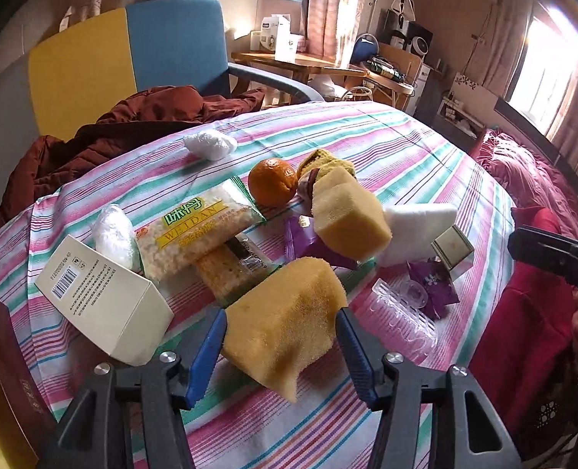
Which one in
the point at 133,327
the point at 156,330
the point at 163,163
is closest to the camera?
the point at 133,327

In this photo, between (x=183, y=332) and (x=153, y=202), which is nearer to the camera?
(x=183, y=332)

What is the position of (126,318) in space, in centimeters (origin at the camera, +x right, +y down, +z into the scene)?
(-8.5, 4.3, 9.5)

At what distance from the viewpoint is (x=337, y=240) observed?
6.17 inches

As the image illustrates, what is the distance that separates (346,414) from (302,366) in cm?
5.7

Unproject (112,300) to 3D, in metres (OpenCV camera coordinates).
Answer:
(-0.097, 0.035, 0.099)

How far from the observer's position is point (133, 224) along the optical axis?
0.641 ft

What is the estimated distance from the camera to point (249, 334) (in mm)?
99

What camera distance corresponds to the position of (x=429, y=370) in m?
0.066

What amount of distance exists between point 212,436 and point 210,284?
0.348 feet

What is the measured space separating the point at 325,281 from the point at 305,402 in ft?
0.272

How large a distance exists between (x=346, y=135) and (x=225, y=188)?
284 mm

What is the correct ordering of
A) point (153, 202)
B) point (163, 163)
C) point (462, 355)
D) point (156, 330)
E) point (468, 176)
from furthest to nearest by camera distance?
point (468, 176) → point (163, 163) → point (153, 202) → point (462, 355) → point (156, 330)

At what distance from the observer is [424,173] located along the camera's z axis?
0.351 metres

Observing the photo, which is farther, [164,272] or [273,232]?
[273,232]

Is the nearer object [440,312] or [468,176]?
[440,312]

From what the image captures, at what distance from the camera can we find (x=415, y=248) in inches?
7.81

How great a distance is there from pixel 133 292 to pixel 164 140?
0.924ft

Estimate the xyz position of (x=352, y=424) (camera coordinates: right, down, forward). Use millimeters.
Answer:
(44, 124, 114)

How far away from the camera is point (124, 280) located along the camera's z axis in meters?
0.109

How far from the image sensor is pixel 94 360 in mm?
109

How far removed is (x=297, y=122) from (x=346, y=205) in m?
0.300

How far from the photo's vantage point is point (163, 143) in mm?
294
